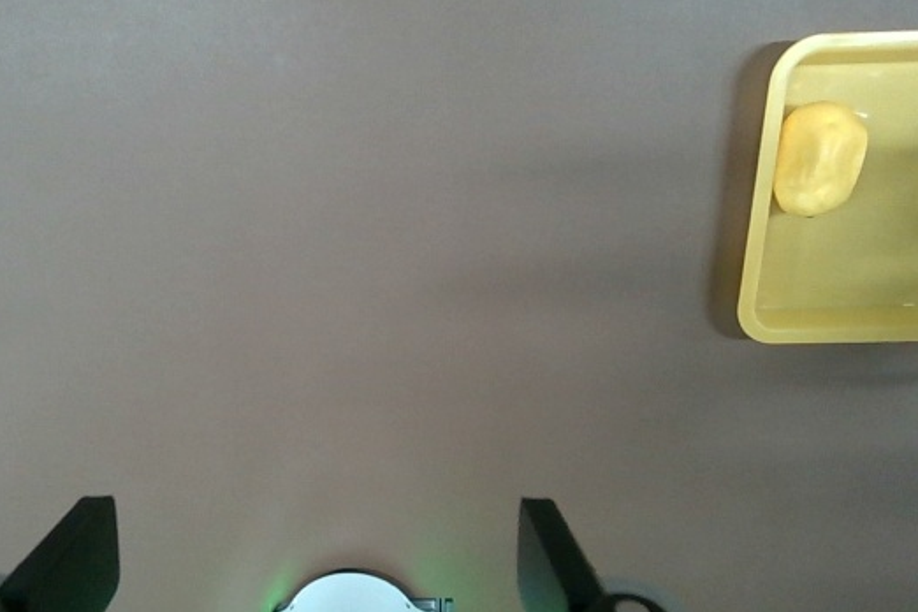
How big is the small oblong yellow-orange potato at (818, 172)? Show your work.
Real size ≈ 9.1 cm
Endpoints: (812, 215), (829, 102)
Apparent size = √((829 − 812)² + (215 − 102)²) = 114 px
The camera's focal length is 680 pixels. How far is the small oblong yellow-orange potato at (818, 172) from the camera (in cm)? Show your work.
Distance = focal length × real size / apparent size = 680 × 9.1 / 114 = 54.3 cm
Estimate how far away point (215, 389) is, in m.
0.662
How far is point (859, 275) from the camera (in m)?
0.604
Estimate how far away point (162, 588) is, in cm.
73.3
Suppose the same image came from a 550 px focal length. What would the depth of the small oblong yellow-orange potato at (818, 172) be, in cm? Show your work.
Distance = focal length × real size / apparent size = 550 × 9.1 / 114 = 43.9 cm
